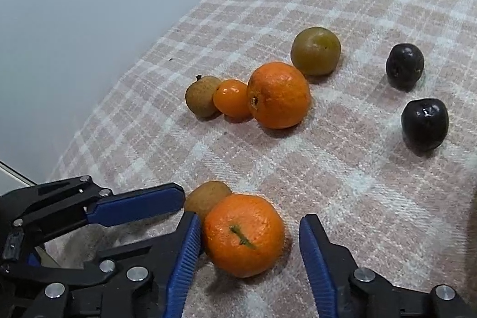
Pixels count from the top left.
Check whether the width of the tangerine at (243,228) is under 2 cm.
no
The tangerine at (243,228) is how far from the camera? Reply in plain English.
Maybe 11.1 cm.
